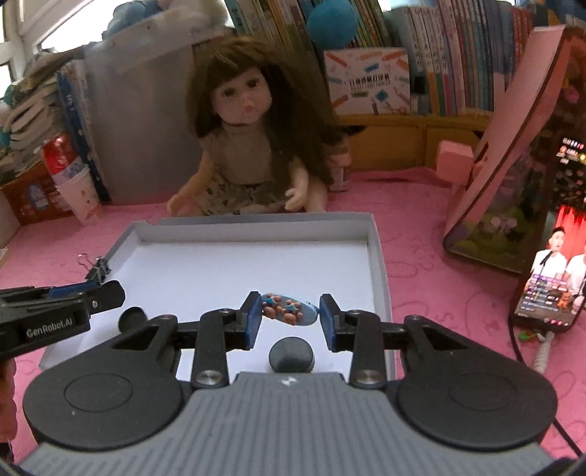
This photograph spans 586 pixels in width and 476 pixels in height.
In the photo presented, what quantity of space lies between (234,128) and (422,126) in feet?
0.861

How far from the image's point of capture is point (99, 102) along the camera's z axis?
35.6 cm

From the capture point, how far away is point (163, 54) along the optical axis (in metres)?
0.320

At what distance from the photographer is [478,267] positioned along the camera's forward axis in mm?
233

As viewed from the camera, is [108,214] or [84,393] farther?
[108,214]

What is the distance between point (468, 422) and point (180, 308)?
0.257 metres

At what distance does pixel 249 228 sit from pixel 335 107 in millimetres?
209

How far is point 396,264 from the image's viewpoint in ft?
0.848

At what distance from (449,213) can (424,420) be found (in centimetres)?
27.8

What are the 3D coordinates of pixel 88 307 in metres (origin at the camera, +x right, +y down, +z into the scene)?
(-0.133, 0.048, 0.139)

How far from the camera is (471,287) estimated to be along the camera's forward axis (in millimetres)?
218

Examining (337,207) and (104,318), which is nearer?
(104,318)

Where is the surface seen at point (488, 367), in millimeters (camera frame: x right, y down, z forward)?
(51, 34, 50)

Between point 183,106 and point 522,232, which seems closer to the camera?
point 522,232

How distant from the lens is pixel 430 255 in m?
0.260

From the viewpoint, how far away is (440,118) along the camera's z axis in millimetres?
333

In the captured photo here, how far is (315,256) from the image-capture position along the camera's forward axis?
0.278m
